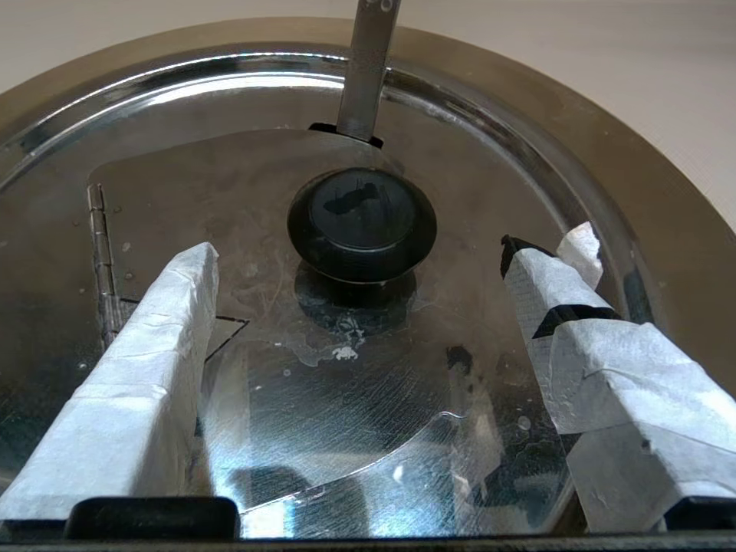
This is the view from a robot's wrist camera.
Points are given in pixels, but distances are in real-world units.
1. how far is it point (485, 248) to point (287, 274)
I'd say 6.5cm.
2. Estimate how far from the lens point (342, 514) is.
Point (342, 514) sits about 11.5cm away.
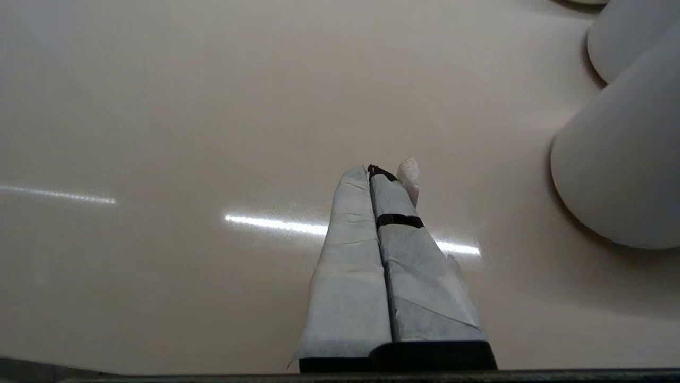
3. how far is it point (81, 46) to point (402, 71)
I'd say 26.6cm.
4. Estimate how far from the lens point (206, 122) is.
Point (206, 122) sits about 25.2cm away.
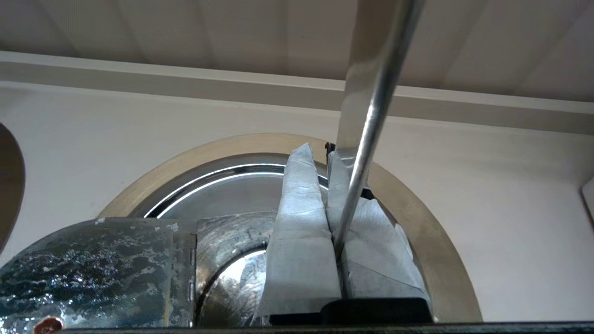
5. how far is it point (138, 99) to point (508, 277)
I'd say 38.3cm.
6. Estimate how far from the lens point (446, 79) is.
Point (446, 79) sits about 29.9cm away.
